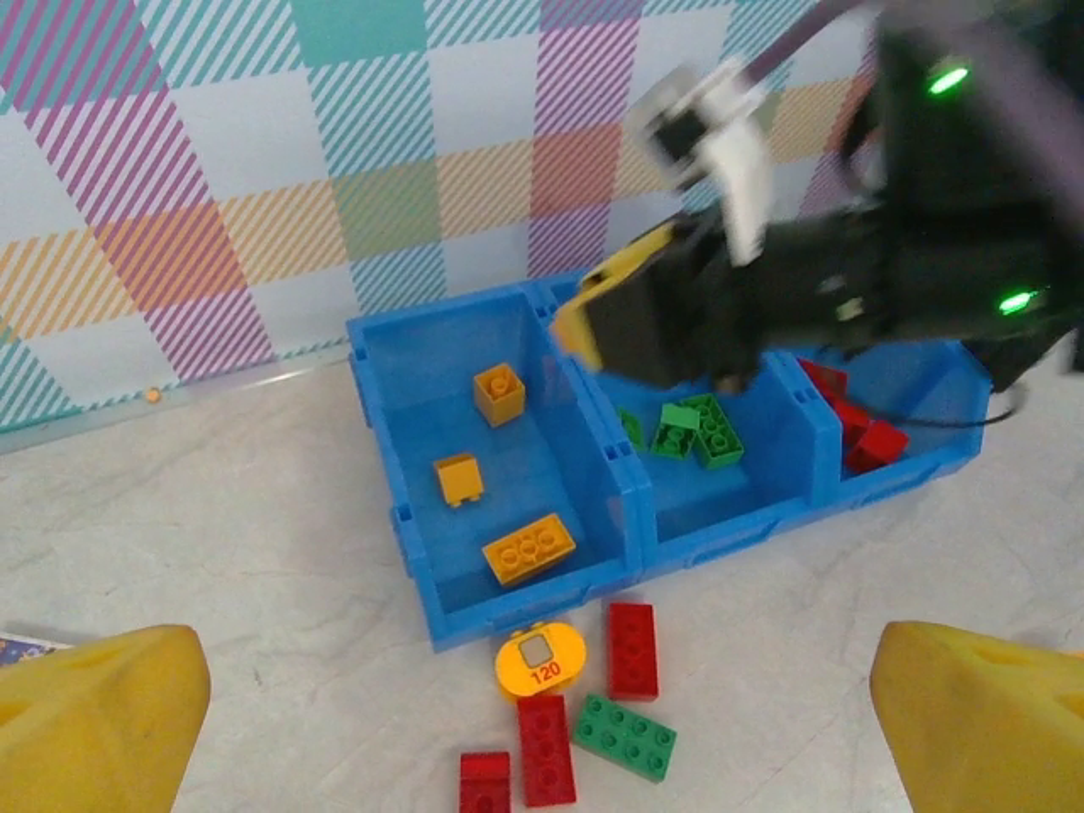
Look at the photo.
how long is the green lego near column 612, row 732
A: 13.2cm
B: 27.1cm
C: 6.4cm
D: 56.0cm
C
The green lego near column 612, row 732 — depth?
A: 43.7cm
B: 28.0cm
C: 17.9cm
A
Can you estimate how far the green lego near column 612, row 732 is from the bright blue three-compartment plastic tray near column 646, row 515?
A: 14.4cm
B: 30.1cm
A
